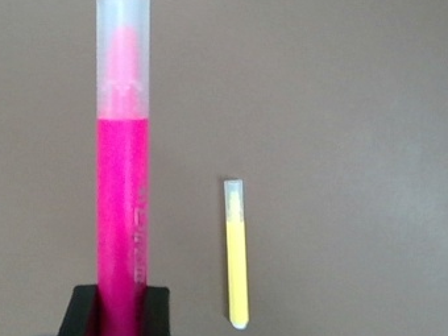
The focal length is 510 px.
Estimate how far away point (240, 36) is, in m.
0.420
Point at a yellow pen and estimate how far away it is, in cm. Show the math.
Location: (235, 203)
Edges: (233, 179), (239, 328)
Apparent size = √((239 - 233)² + (328 - 179)²) = 149 px
Physical size ≈ 13.5 cm
Depth = focal length · physical size / apparent size = 510 · 13.5 / 149 = 46.2 cm
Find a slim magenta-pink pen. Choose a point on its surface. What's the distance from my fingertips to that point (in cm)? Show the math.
Where the fingertips would meet: pixel (123, 319), depth ≈ 16.4 cm
Slim magenta-pink pen: pixel (120, 12), depth ≈ 13.6 cm
Forward = object depth - fingertip depth = 13.6 - 16.4 = -2.8 cm
Right of the fingertips ≈ 0.1 cm
Down from the fingertips ≈ -9.2 cm
Distance = √(forward² + right² + down²) = √((-2.8)² + 0.1² + (-9.2)²) = 9.6 cm
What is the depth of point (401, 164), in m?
0.438
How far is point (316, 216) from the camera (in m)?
0.443
